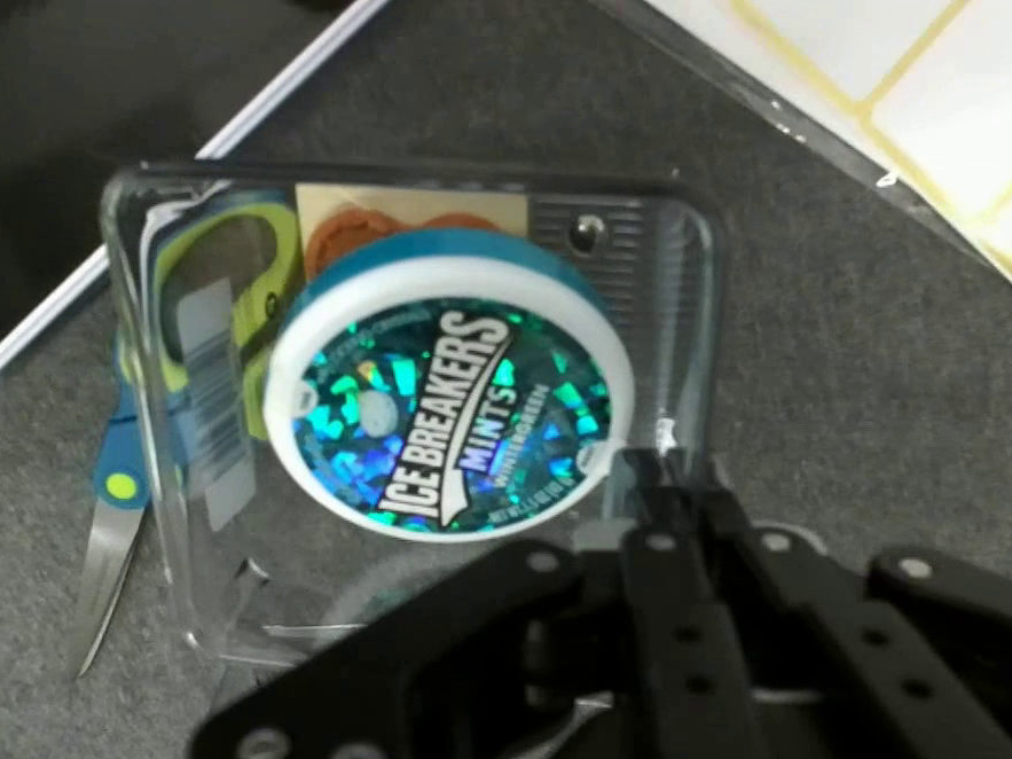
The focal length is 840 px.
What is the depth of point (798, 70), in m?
0.241
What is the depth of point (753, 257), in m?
0.264
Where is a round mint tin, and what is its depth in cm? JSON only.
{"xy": [449, 391], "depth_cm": 16.3}
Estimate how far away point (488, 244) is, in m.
0.153
